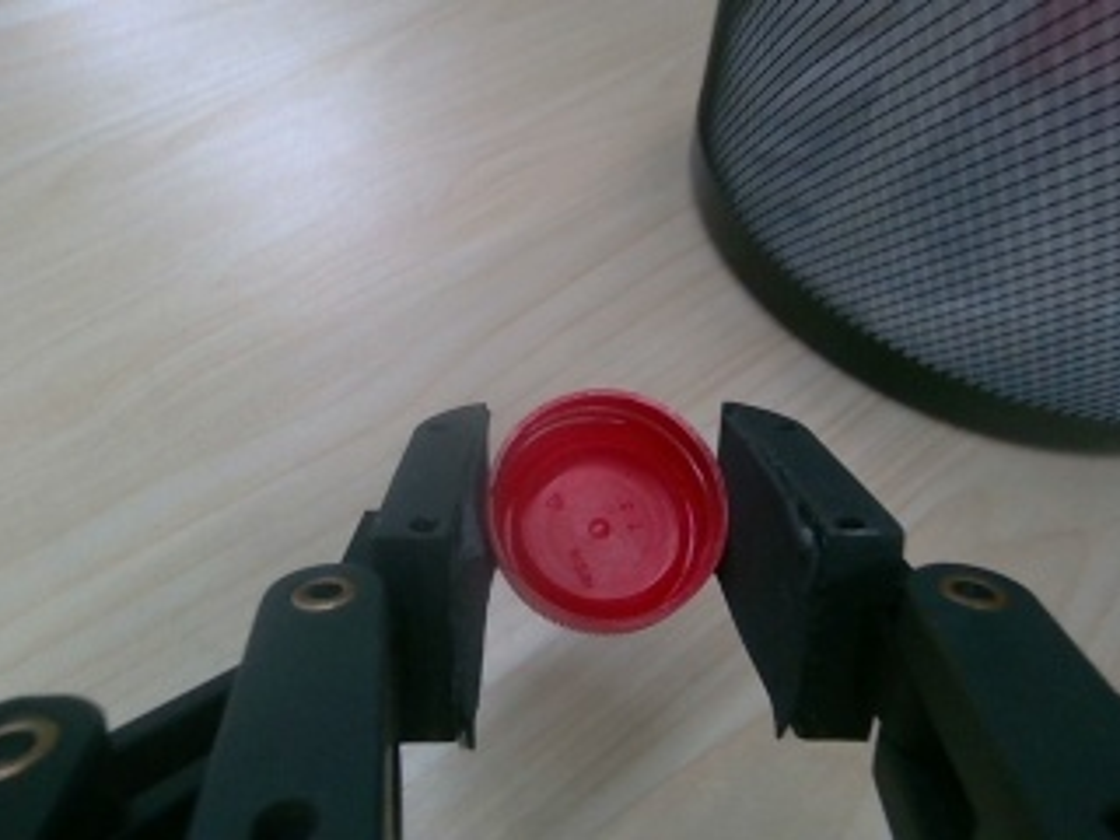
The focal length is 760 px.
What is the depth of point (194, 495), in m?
0.170
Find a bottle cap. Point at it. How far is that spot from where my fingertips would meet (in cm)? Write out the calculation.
Where the fingertips would meet: pixel (597, 470), depth ~ 11.4 cm
Bottle cap: pixel (607, 512), depth ~ 9.8 cm
Forward = object depth - fingertip depth = 9.8 - 11.4 = -1.6 cm
Right of the fingertips ~ 0.0 cm
Down from the fingertips ~ 0.5 cm
Distance = sqrt(forward**2 + right**2 + down**2) = sqrt((-1.6)**2 + 0.0**2 + 0.5**2) = 1.7 cm
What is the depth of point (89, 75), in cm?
25.2
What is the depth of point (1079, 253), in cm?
14.9
